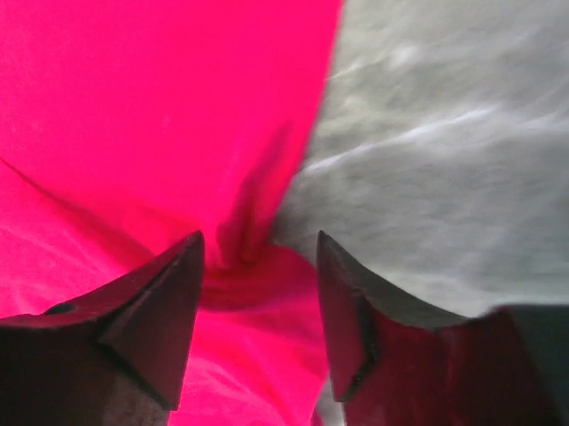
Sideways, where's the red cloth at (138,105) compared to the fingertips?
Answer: 4.9cm to the left to line up with the red cloth at (138,105).
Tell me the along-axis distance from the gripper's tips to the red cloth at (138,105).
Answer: 4.2cm along the approach axis.
